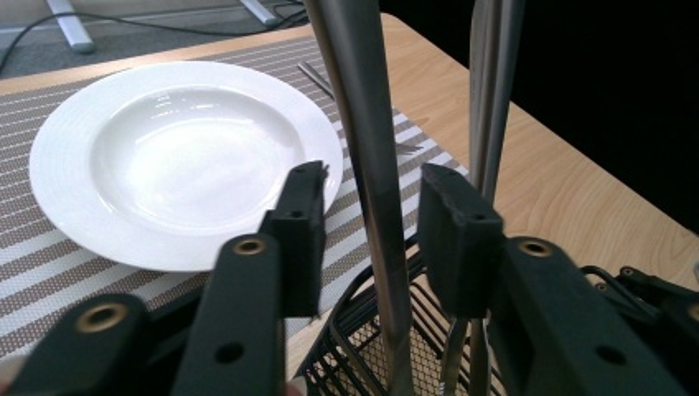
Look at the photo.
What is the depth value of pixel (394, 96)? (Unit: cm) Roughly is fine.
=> 43
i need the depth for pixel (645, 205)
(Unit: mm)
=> 409
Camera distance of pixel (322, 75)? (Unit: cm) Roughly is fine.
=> 42
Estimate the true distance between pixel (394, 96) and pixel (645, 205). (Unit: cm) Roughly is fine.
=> 32
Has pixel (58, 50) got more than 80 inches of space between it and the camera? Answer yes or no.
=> No
